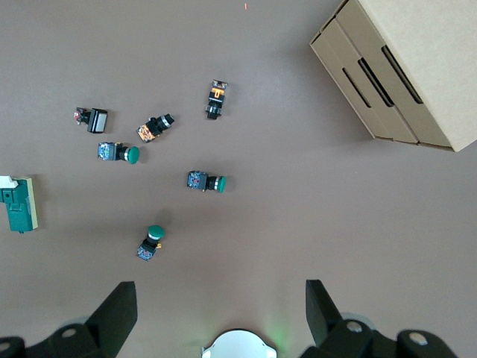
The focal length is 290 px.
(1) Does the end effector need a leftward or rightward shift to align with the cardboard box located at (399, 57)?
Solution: Hmm, right.
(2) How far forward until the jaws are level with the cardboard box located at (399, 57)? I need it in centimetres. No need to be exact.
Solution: That'd be 21 centimetres.
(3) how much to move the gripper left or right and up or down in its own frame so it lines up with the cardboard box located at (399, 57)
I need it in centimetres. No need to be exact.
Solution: It's 21 centimetres to the right and 19 centimetres up in the gripper's frame.
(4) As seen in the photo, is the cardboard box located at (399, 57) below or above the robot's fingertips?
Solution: The cardboard box located at (399, 57) appears above the robot's fingertips in the photo.
